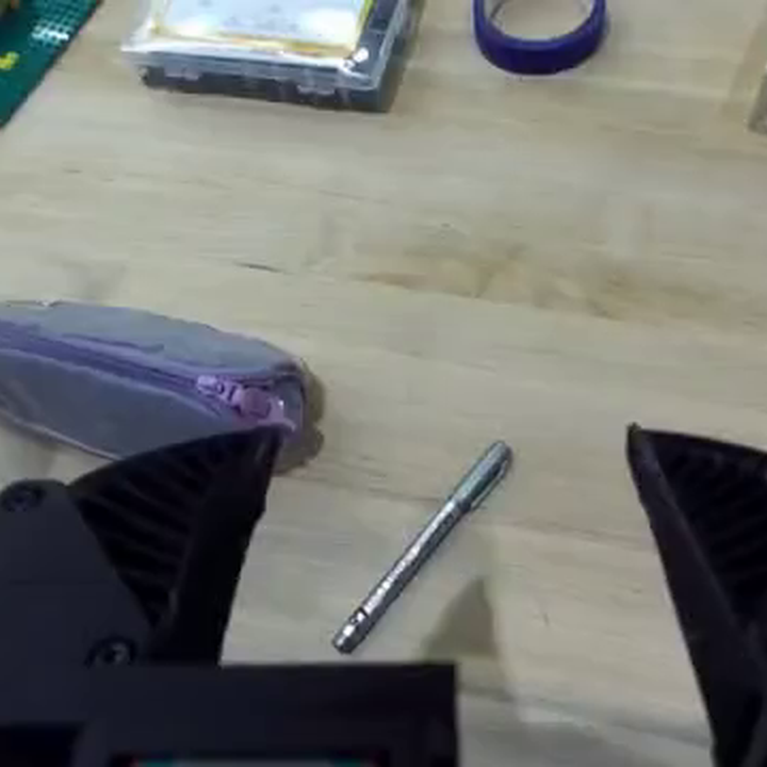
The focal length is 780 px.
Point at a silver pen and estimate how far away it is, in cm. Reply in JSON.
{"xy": [486, 471], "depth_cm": 43.5}
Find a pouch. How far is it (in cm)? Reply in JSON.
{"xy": [118, 380], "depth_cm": 39.0}
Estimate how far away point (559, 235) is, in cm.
50.6
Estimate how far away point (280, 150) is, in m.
0.557
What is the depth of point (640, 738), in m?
0.385
